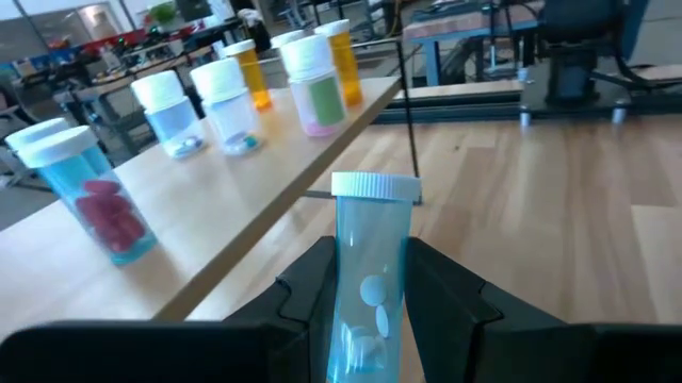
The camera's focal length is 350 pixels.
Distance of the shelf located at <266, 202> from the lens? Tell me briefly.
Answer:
It's roughly 182 millimeters from the lens.
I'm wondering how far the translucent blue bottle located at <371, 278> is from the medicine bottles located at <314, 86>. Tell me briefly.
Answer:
Best guess: 157 millimeters.
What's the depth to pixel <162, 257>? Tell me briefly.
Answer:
Maybe 162 millimeters.
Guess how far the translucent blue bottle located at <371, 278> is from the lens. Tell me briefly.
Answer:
96 millimeters.
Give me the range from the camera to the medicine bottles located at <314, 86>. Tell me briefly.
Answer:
Looks like 220 millimeters.
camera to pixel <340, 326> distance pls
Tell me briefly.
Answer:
Depth: 98 millimeters.
